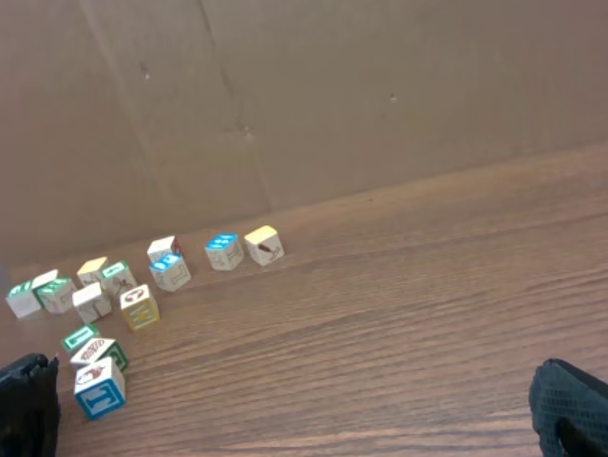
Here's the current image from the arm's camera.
Prompt: State the distance between the gripper fingertips and the ball cube located at (223, 248). Tell me briefly.
Response: Around 44.3 cm to the ball cube located at (223, 248).

